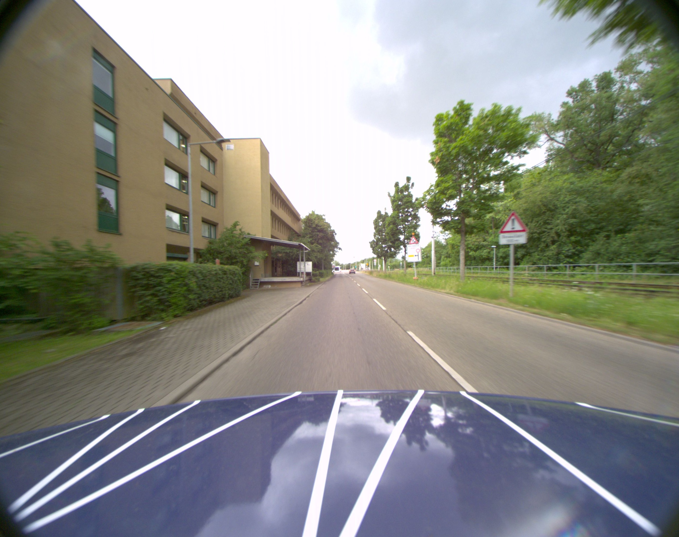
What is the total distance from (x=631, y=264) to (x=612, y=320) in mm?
19534

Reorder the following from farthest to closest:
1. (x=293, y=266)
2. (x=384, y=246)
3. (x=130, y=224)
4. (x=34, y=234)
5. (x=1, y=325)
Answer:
(x=384, y=246)
(x=293, y=266)
(x=130, y=224)
(x=34, y=234)
(x=1, y=325)

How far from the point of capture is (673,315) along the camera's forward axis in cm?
529

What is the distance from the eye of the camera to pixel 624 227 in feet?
73.8

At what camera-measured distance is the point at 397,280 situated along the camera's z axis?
81.4 ft

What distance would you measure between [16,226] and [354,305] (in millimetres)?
12126

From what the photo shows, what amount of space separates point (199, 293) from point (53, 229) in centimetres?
587

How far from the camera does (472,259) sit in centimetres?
4111

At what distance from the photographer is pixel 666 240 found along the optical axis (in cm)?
1504

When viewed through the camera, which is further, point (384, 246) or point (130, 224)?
point (384, 246)

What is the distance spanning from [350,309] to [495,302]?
544 cm

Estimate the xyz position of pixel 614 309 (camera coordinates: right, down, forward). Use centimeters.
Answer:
(619, 87, 539)

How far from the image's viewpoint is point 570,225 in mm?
22165

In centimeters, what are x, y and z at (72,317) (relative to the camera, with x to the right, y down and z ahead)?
(-835, 144, 742)

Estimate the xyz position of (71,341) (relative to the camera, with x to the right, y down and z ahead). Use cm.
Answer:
(-728, 189, 643)

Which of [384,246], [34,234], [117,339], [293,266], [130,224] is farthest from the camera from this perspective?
[384,246]

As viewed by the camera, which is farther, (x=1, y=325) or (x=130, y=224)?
(x=130, y=224)

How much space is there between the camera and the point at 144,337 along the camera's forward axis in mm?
6220

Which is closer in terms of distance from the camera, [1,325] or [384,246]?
[1,325]

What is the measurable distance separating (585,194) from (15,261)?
40.3m

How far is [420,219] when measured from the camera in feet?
84.4

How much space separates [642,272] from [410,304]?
19.5 metres

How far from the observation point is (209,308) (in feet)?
34.3
